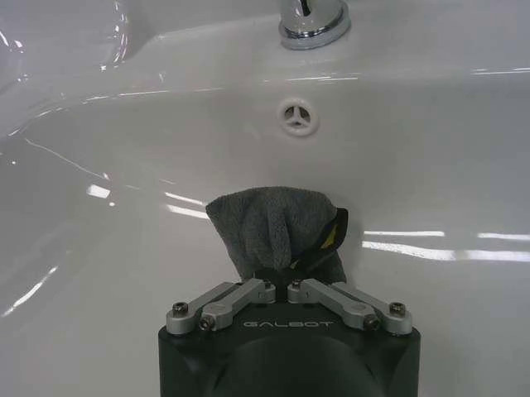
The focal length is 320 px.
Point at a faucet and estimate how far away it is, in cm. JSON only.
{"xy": [314, 17], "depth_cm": 20.9}
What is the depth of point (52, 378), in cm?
26.3
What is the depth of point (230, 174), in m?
0.266
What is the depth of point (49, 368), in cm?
26.9
